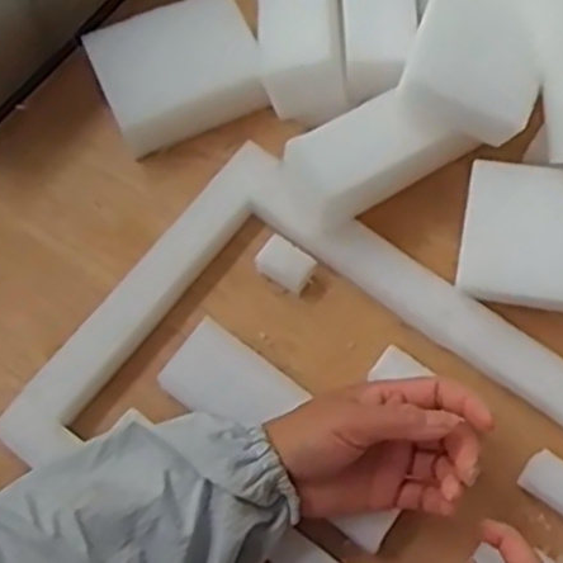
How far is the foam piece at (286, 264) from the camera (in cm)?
56.6
